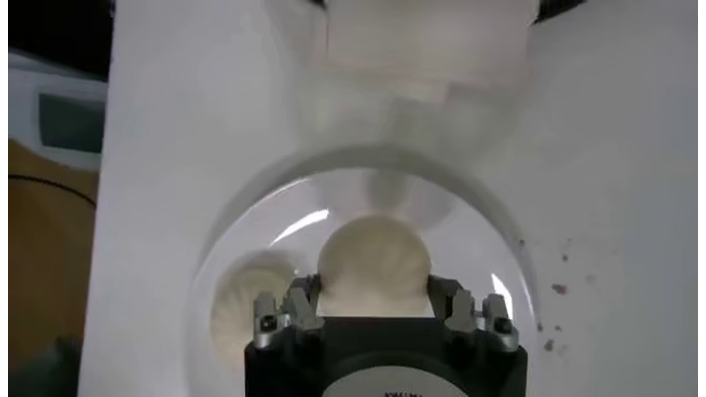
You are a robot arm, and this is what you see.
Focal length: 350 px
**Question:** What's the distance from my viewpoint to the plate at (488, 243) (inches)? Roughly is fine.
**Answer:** 12 inches

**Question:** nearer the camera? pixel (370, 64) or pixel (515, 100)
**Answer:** pixel (370, 64)

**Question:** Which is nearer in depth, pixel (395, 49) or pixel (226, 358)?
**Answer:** pixel (395, 49)

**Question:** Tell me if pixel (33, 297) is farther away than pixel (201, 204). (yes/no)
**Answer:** yes

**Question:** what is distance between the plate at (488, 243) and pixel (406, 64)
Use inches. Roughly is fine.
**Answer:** 9 inches

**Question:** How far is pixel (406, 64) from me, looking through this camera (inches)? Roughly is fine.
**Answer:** 6 inches

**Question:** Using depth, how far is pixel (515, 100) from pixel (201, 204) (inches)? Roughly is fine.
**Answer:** 12 inches

